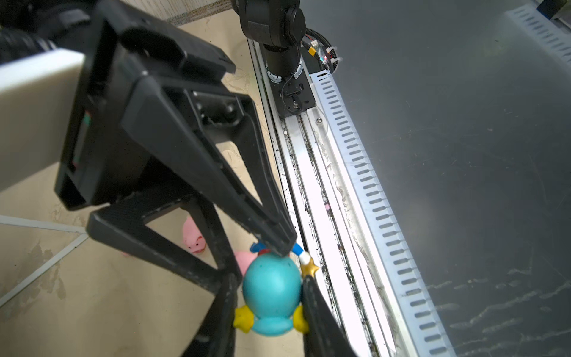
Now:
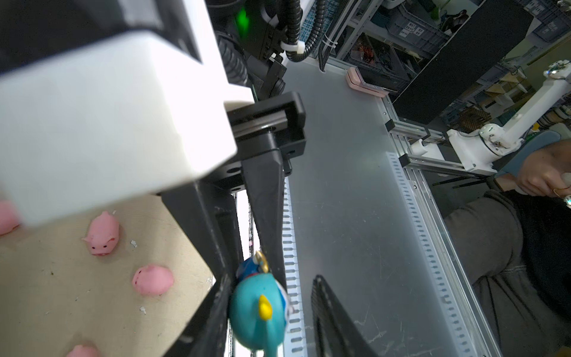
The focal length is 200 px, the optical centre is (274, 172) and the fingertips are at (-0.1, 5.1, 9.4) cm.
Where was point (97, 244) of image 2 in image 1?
[191, 244]
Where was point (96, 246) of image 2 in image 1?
[191, 245]
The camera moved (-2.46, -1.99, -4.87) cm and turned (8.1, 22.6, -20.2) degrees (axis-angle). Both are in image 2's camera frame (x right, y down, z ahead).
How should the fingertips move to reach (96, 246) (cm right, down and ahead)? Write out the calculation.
Match in image 1: (191, 245)
Lens distortion: small
Corrected for the turn = (191, 245) rotated by (-8.1, -22.6, 20.2) degrees = (24, 246)
Disparity in x = 24 − 96 = -72 px
Pixels from centre = 24 − 274 = -250 px
Depth = (focal length × move right − pixels from centre × move ahead) / disparity = (200 × (-2.46) − (-250) × (-4.87)) / (-72) = (-492 − 1217.5) / (-72) = -1709.5 / (-72) = 23.7 cm
Right of the camera ≈ -21.0 cm
Down from the camera ≈ 8.3 cm
Offset = (right, down, depth) − fingertips = (-21.0, 8.3, 23.7) − (-0.1, 5.1, 9.4) = (-20.9, 3.2, 14.3) cm
Between the fingers? no
